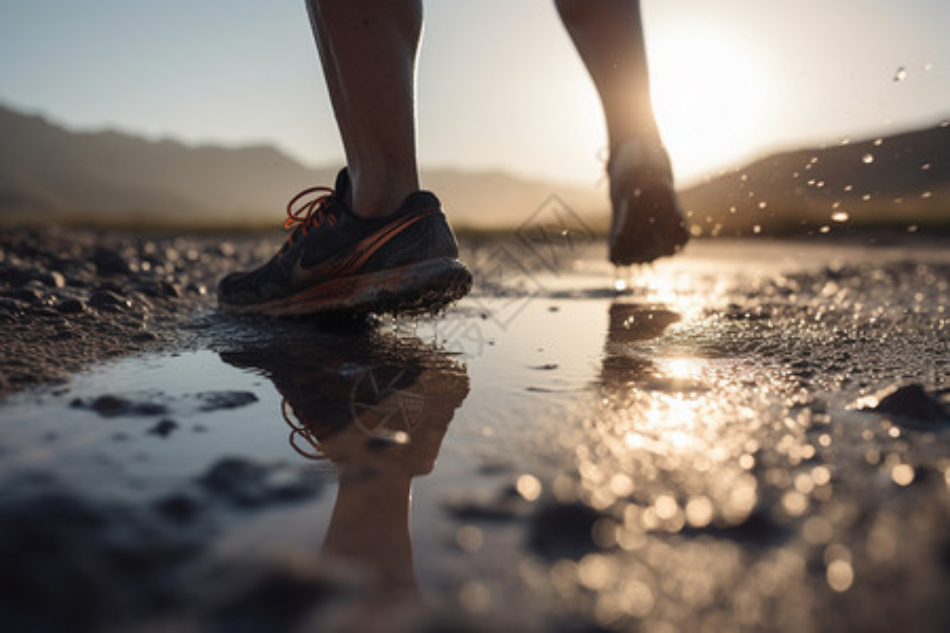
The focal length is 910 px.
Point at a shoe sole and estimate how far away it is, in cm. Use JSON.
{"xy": [374, 292], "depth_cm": 105.4}
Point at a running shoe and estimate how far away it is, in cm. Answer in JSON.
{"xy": [353, 260], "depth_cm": 108.7}
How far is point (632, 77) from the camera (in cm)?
142.7
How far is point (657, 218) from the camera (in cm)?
138.5
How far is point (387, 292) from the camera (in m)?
1.046
